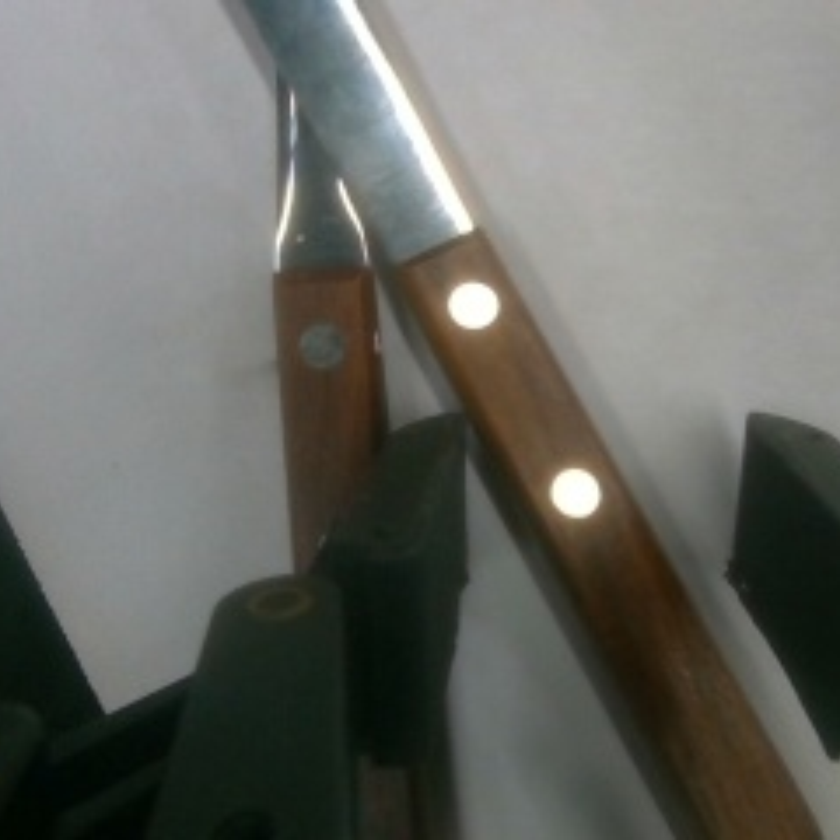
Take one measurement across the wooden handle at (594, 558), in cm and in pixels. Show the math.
Actual size ≈ 1.4 cm
Edges: (560, 577), (649, 529)
Apparent size = √((649 − 560)² + (577 − 529)²) = 101 px
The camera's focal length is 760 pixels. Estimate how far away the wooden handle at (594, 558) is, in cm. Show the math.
Depth = focal length × actual size ÷ apparent size = 760 × 1.4 ÷ 101 = 10.5 cm
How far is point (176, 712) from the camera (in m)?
0.064
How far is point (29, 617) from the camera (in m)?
0.109
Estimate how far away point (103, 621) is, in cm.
11.0
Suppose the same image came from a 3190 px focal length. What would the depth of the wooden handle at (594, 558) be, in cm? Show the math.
Depth = focal length × actual size ÷ apparent size = 3190 × 1.4 ÷ 101 = 44.2 cm
